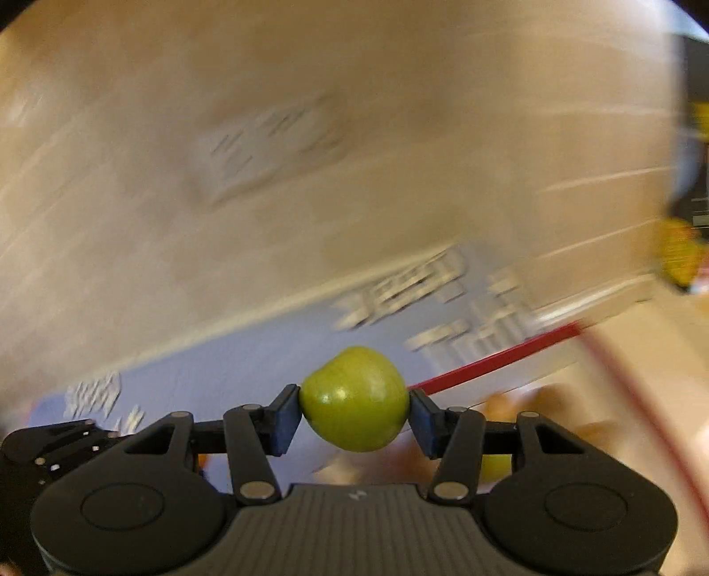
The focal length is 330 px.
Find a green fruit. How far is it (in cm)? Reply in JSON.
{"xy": [353, 401], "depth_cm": 11.1}
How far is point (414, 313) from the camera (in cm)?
42.5
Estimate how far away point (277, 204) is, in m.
0.401
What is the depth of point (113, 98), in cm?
25.6
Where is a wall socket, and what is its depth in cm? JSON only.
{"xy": [262, 146], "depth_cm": 34.9}
